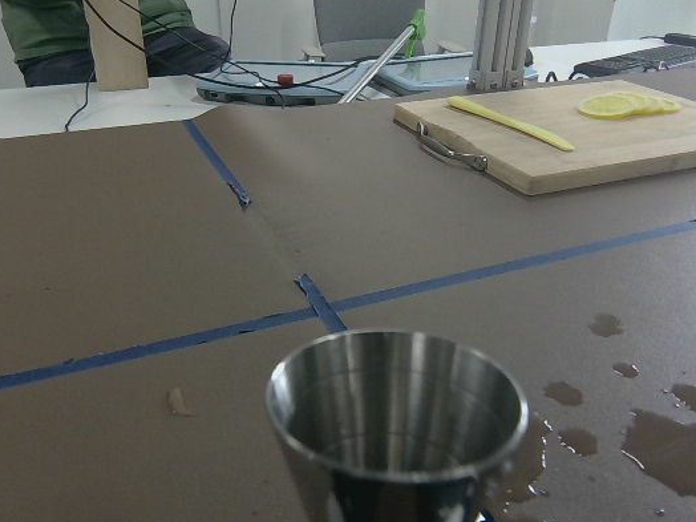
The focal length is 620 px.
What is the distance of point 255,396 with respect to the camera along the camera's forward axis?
286mm

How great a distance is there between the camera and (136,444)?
0.849 feet

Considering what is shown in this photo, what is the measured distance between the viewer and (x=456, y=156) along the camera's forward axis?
55.4cm

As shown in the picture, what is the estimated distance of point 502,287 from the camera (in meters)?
0.37

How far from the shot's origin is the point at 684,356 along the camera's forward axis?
0.32 metres

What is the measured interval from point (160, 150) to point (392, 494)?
511 millimetres

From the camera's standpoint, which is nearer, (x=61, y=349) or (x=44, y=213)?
(x=61, y=349)

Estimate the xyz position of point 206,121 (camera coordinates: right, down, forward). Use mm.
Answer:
(-151, -149, 655)

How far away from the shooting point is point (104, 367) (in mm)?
302

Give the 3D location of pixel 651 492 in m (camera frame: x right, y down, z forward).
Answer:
(0.118, 0.090, 0.243)

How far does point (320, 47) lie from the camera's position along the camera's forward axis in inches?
91.22

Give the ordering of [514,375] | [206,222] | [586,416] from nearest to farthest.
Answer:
1. [586,416]
2. [514,375]
3. [206,222]

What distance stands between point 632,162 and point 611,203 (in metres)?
0.07

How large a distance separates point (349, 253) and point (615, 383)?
18.0 centimetres

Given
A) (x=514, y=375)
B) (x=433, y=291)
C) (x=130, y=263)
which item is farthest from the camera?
(x=130, y=263)

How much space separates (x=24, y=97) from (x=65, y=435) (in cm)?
105.6

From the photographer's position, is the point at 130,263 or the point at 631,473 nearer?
the point at 631,473

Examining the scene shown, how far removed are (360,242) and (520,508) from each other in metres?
0.22

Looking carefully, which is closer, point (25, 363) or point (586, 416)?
point (586, 416)

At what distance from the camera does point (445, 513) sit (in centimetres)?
13.0

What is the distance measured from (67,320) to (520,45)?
637mm

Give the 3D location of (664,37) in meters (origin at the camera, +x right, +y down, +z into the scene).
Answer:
(0.899, -0.634, 1.761)

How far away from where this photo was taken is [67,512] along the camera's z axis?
22.9cm
